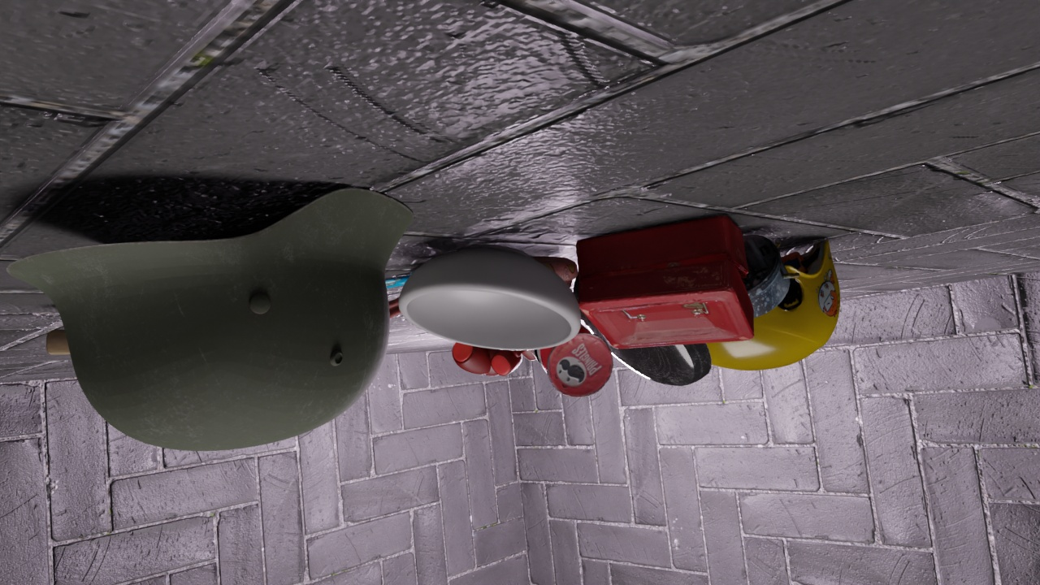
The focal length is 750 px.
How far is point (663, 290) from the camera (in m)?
0.69
